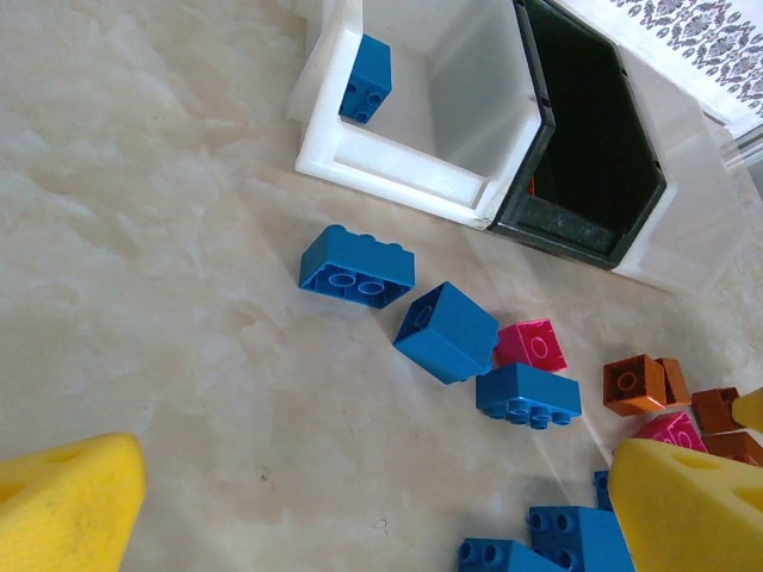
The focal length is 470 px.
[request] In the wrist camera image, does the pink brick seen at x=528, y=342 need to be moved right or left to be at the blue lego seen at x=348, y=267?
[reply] Left.
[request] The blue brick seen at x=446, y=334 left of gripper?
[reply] No.
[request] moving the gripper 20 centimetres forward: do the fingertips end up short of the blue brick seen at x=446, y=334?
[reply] No.
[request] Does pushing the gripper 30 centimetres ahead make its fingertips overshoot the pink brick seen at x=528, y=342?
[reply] Yes.
